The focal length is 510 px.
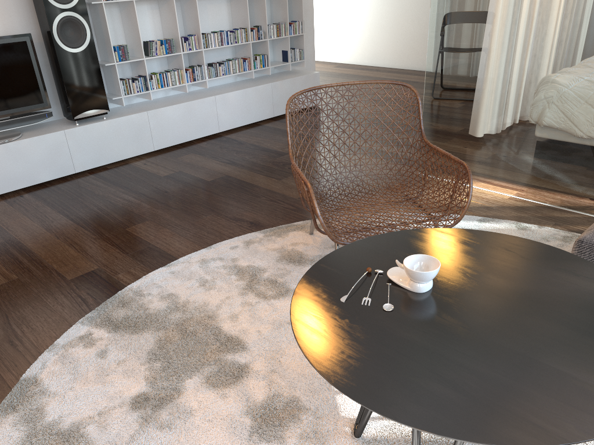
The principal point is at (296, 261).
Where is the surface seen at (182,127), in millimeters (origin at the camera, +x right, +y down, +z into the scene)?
(-923, -1074, 4131)

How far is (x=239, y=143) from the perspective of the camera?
4.15 m

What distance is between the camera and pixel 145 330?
6.51 ft

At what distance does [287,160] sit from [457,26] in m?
1.43

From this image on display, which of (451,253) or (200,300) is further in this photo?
(200,300)

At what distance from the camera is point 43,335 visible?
2.00 meters

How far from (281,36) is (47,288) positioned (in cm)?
342

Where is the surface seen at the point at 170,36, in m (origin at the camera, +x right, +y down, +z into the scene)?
(-1.00, -1.79, 4.08)

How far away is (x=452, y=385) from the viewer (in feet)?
3.27

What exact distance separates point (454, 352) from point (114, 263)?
1861mm

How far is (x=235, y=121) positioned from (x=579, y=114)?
2.79 metres

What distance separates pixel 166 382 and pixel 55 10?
2738mm

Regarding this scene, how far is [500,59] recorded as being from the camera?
8.93 feet

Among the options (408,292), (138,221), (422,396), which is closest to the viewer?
(422,396)

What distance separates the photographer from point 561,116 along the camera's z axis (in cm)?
262

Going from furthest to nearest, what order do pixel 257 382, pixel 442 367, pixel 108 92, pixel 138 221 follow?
1. pixel 108 92
2. pixel 138 221
3. pixel 257 382
4. pixel 442 367

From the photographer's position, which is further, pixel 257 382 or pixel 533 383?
pixel 257 382

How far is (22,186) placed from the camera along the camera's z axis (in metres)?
3.41

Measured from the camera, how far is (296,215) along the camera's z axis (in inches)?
113

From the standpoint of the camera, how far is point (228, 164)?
3.72 m

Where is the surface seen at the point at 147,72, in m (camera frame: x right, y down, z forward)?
(-1.14, -1.44, 3.91)

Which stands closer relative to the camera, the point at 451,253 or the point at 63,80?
the point at 451,253

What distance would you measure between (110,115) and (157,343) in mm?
2499
